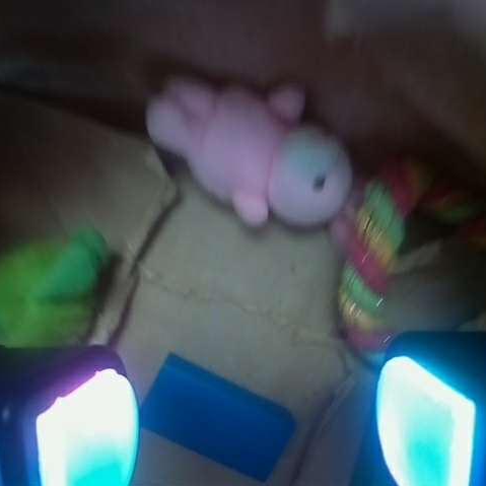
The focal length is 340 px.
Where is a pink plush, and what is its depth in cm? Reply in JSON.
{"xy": [257, 156], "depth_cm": 12.3}
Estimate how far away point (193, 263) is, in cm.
15.3
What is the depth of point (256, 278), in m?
0.155
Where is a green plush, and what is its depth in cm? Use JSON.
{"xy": [29, 294], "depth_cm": 11.0}
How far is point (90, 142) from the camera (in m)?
0.150
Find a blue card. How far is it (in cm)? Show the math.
Pixel: (218, 425)
Opposite edges: (151, 387), (282, 450)
Size in the image = sqrt((282 - 151)**2 + (450 - 387)**2) = 145 px
Real size ~ 6.3 cm
Depth = focal length * real size / size in the image = 340 * 6.3 / 145 = 14.8 cm
